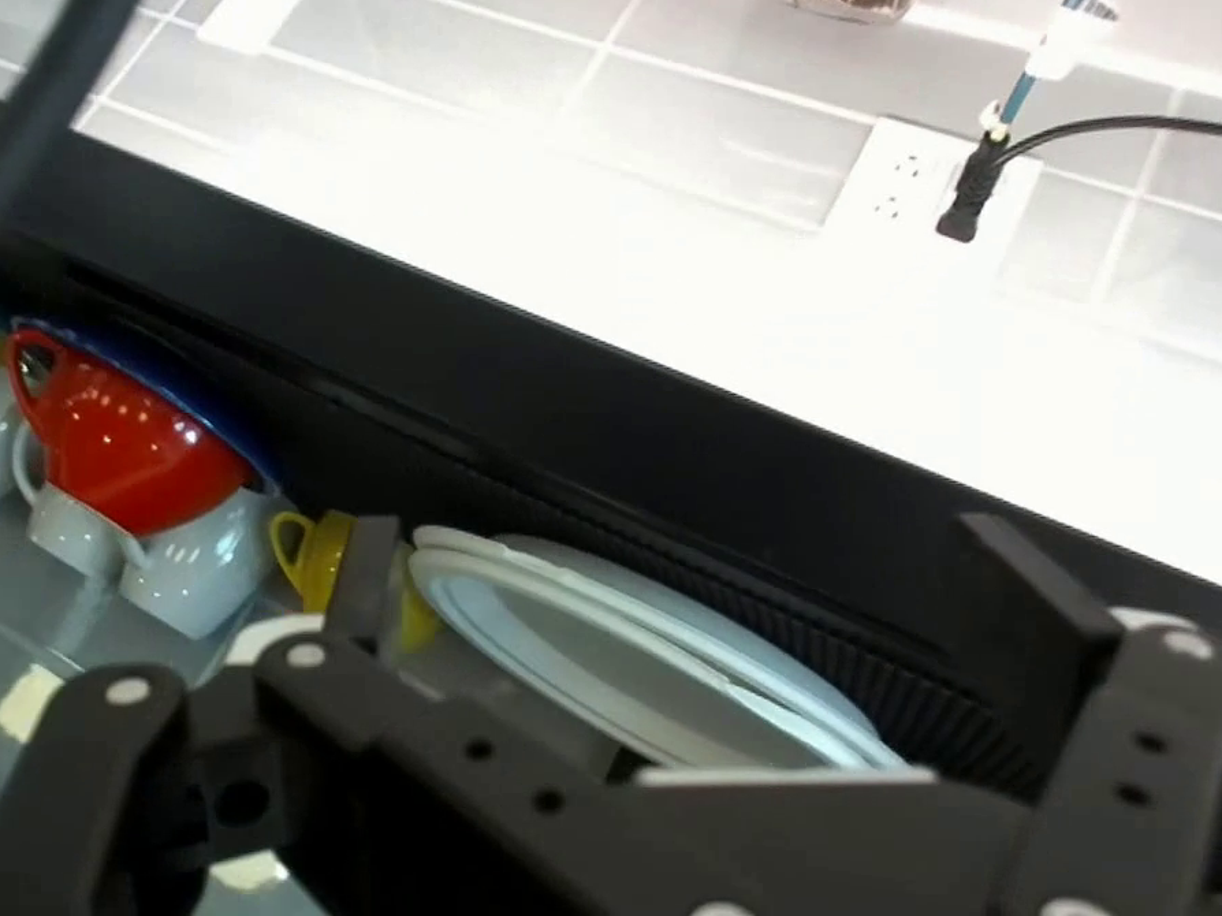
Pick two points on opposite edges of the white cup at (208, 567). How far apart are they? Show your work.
Actual size ~ 8.7 cm
Edge pixels: (127, 599), (270, 544)
Size in the image = sqrt((270 - 127)**2 + (599 - 544)**2) = 153 px
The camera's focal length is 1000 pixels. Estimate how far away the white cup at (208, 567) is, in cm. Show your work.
Depth = focal length * actual size / size in the image = 1000 * 8.7 / 153 = 56.9 cm
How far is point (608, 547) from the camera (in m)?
0.321
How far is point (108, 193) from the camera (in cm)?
38.7
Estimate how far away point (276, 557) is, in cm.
63.0
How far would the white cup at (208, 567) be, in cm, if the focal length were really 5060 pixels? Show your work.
Depth = focal length * actual size / size in the image = 5060 * 8.7 / 153 = 287.7 cm
